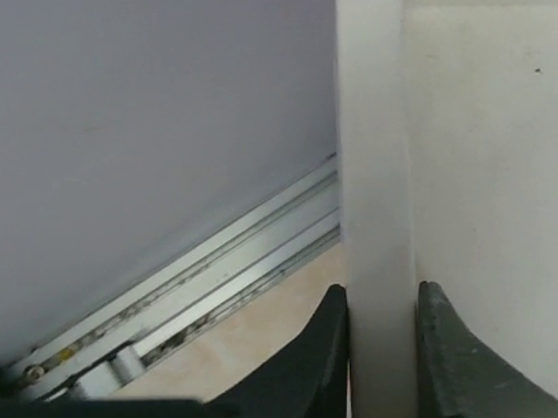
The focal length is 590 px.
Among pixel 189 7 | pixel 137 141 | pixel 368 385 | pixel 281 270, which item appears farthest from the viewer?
pixel 281 270

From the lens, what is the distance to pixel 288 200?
0.447 metres

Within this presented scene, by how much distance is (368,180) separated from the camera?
12.8cm

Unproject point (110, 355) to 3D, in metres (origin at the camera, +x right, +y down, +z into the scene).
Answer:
(-0.110, 0.098, 0.419)

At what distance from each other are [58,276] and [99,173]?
0.360ft

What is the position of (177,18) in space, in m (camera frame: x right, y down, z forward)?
(-0.032, -0.062, 0.202)

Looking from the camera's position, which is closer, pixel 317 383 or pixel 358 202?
pixel 317 383

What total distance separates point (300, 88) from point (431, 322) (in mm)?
218

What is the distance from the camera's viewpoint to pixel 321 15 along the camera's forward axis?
253 mm

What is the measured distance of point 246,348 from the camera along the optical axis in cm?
38.8

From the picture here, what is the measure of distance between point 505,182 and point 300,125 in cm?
21.5

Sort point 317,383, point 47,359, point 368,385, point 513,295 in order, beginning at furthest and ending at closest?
point 47,359 > point 513,295 > point 368,385 > point 317,383

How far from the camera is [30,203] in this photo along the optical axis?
0.262m

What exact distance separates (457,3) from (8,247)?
0.223 metres

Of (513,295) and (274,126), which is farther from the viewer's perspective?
(274,126)

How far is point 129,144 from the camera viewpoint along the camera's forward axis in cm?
26.4

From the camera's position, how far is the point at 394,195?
0.416 feet

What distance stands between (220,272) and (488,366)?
0.350 metres

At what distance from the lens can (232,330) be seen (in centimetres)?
39.1

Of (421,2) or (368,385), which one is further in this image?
(421,2)

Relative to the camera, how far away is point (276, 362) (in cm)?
9.6

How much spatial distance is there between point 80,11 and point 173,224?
218 mm

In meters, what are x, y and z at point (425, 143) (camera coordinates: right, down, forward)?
(0.040, -0.018, 0.159)
